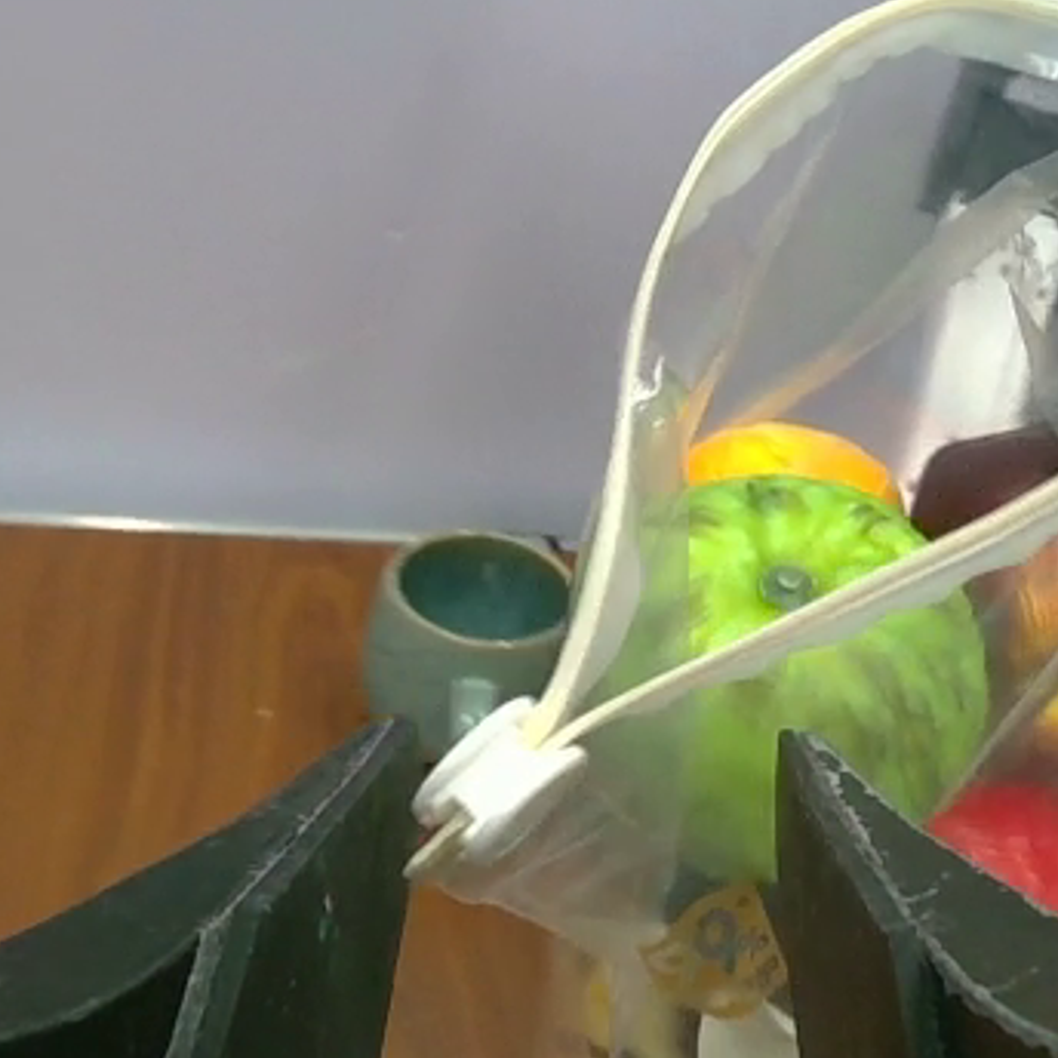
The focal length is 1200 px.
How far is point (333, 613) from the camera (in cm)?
65.2
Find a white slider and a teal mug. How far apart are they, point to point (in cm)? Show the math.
White slider: pixel (493, 785), depth ~ 13.5 cm
Teal mug: pixel (438, 641), depth ~ 52.6 cm
Gap in the image plane ~ 7.9 cm
Depth gap = 52.6 - 13.5 = 39.1 cm
Straight-line distance = sqrt(gap in the image plane**2 + depth gap**2) = sqrt(7.9**2 + 39.1**2) = 39.9 cm
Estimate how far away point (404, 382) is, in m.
0.734
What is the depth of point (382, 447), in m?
0.757
